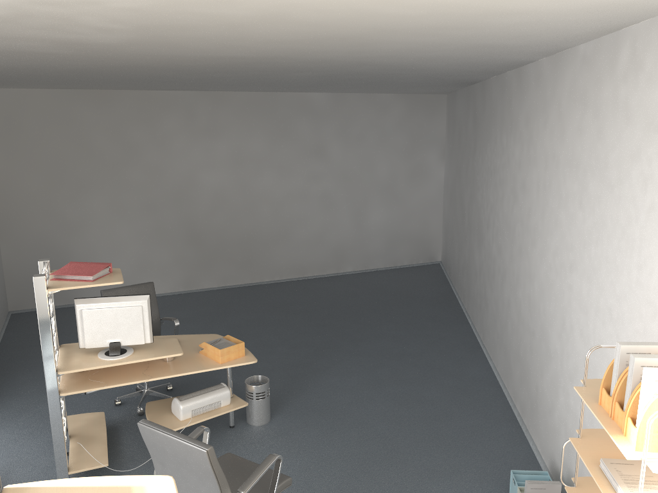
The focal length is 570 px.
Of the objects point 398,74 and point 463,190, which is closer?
point 398,74

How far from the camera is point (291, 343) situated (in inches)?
263

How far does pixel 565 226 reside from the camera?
384cm

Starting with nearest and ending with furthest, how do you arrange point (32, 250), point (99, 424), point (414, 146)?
1. point (99, 424)
2. point (32, 250)
3. point (414, 146)

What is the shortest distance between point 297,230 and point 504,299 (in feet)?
14.3

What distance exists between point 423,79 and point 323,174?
3.18 metres

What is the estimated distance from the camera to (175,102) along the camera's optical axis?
8142mm

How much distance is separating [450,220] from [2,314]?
662 centimetres

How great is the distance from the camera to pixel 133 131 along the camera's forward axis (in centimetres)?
800

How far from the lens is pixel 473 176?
723 centimetres

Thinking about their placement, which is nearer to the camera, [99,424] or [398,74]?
[99,424]

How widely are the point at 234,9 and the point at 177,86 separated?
513cm

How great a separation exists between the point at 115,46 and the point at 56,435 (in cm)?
263

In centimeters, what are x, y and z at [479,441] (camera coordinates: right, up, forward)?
(121, -157, 458)

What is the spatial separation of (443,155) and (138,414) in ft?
22.9

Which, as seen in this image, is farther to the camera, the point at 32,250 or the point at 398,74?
the point at 32,250

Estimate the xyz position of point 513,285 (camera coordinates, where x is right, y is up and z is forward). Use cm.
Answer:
(169, -36, 523)

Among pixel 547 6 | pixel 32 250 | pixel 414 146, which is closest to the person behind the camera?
pixel 547 6

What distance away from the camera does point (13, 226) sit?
7.64 meters

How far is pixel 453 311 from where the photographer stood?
7.75 meters

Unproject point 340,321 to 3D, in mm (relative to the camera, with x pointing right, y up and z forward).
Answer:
(154, -978, 7383)

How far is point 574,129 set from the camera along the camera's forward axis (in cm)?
369

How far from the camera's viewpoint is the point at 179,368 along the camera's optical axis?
427cm
